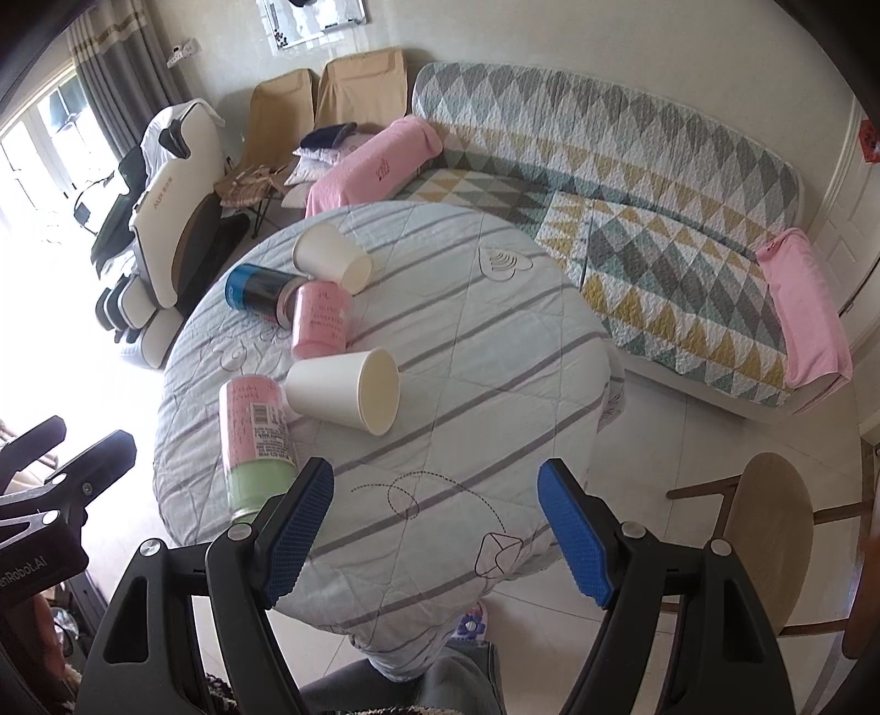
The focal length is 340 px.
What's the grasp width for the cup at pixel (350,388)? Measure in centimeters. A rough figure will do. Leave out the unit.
6
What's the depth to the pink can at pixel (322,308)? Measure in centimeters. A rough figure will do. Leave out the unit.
31
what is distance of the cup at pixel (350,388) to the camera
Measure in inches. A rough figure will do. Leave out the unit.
10
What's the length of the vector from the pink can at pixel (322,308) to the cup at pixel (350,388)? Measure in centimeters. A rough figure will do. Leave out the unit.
11
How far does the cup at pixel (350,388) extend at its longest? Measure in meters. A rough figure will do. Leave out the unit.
0.10
